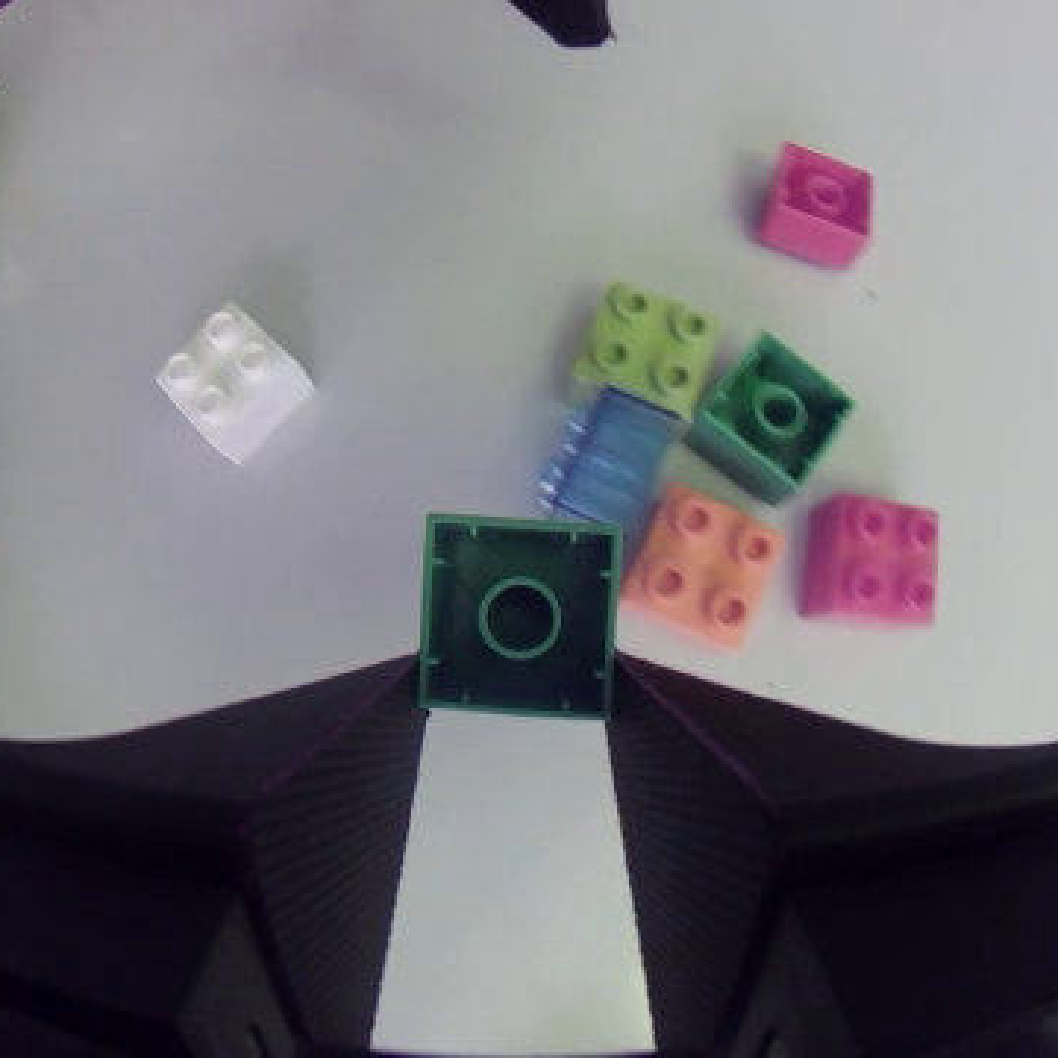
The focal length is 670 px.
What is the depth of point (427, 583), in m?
0.105
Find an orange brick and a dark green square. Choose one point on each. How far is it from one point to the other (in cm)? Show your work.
Orange brick: at (709, 548), depth ≈ 15.0 cm
Dark green square: at (521, 574), depth ≈ 10.8 cm
Difference in the image plane ≈ 4.3 cm
Depth difference = 15.0 − 10.8 = 4.2 cm
Straight-line distance = √(difference in the image plane² + depth difference²) = √(4.3² + 4.2²) = 6.0 cm
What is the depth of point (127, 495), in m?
0.176
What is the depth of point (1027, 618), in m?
0.162
